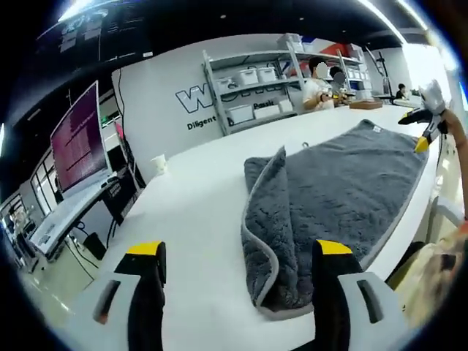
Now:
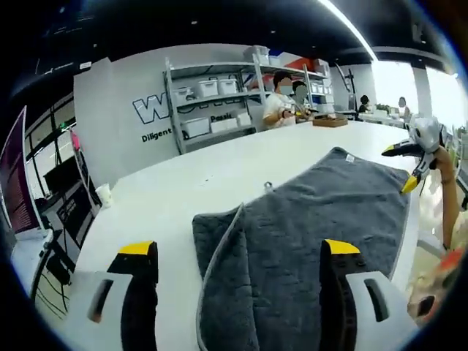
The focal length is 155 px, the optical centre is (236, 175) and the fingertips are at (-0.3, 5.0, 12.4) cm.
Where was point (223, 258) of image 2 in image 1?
[268, 179]
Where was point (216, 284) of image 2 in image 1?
[262, 193]
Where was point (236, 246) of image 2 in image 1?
[278, 172]
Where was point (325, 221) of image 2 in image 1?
[349, 163]
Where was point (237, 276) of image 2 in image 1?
[278, 189]
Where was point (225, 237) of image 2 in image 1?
[270, 164]
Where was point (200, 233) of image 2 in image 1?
[251, 168]
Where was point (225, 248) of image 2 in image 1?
[270, 173]
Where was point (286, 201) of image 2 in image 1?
[319, 152]
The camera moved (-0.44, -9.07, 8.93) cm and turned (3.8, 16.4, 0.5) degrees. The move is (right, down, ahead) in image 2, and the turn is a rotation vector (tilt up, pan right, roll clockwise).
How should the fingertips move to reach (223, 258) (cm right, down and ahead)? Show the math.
In image 1: (268, 179)
Lens distortion: too large to triangulate
Depth by eye ≈ 19.7 cm
Right of the camera ≈ -1.9 cm
Down from the camera ≈ 11.8 cm
From the fingertips = (right, down, depth) − fingertips = (-1.9, 11.8, 19.7) − (-0.3, 5.0, 12.4) = (-1.6, 6.8, 7.3) cm
Between the fingers? no
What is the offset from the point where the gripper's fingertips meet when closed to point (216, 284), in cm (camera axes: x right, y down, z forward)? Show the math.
In image 1: (262, 193)
Lens distortion: too large to triangulate
Depth by eye ≈ 16.3 cm
Right of the camera ≈ -2.6 cm
Down from the camera ≈ 14.0 cm
From the fingertips = (right, down, depth) − fingertips = (-2.6, 14.0, 16.3) − (-0.3, 5.0, 12.4) = (-2.3, 9.0, 3.9) cm
Between the fingers? no
